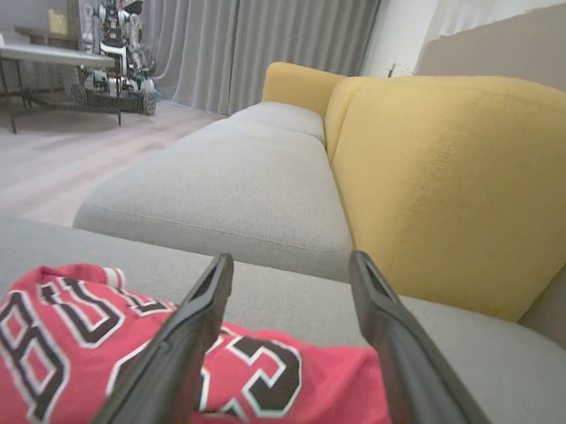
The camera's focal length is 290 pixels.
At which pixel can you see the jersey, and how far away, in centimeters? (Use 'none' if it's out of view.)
(56, 341), 13.7 cm
